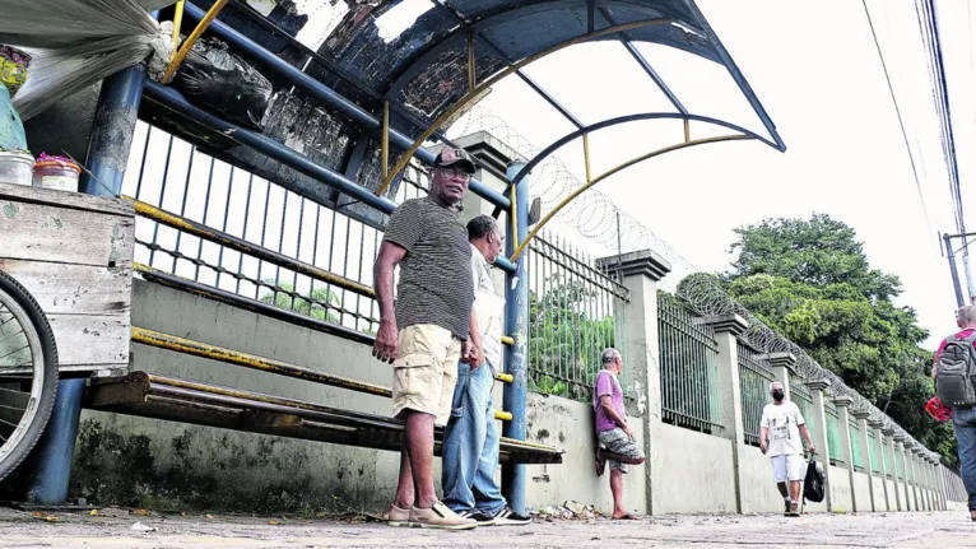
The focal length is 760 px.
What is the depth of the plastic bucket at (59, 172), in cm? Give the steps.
Edge pixels: (33, 167), (80, 174)
Actual size ≈ 17.6 cm
Size in pixels = sqrt((80 - 33)^2 + (174 - 167)^2) = 48 px
Distance from the camera = focal length * actual size / size in pixels = 760 * 17.6 / 48 = 278.7 cm
